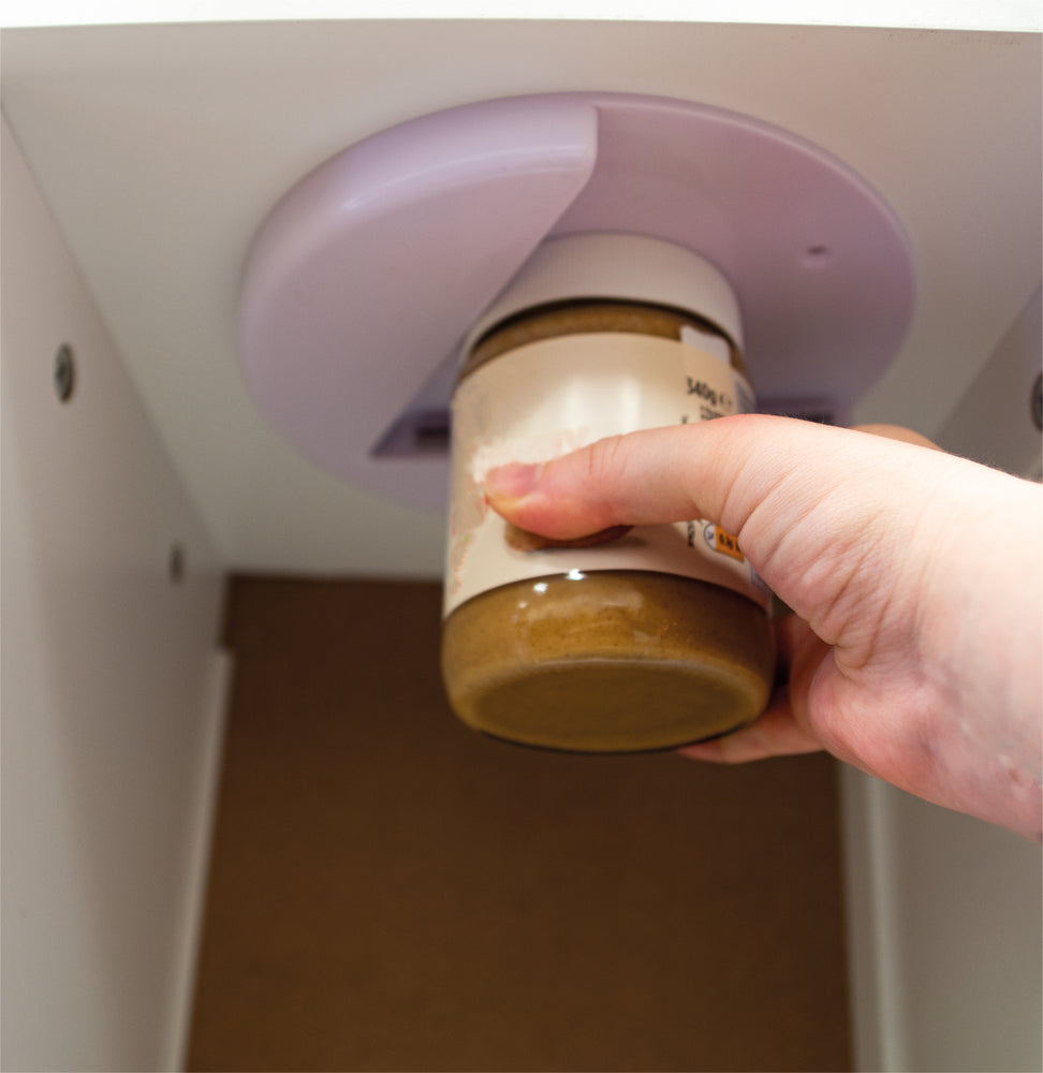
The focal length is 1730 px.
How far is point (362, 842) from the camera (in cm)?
54.9
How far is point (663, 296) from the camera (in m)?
0.411
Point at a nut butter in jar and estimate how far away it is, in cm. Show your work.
Location: (622, 587)
Endpoints: (597, 235), (601, 750)
Span in pixels = √((601 − 597)² + (750 − 235)²) = 515 px
True span ≈ 11.8 cm
Distance = focal length × true span ÷ span in pixels = 1730 × 11.8 ÷ 515 = 39.6 cm
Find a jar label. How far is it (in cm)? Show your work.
Location: (573, 419)
Endpoints: (451, 509), (747, 390)
Span in pixels = √((747 − 451)² + (509 − 390)²) = 319 px
True span ≈ 7.3 cm
Distance = focal length × true span ÷ span in pixels = 1730 × 7.3 ÷ 319 = 39.6 cm
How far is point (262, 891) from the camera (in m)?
0.542
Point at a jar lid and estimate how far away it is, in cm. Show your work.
Location: (616, 280)
Endpoints: (511, 280), (730, 284)
Span in pixels = √((730 − 511)² + (284 − 280)²) = 219 px
True span ≈ 5.3 cm
Distance = focal length × true span ÷ span in pixels = 1730 × 5.3 ÷ 219 = 41.9 cm
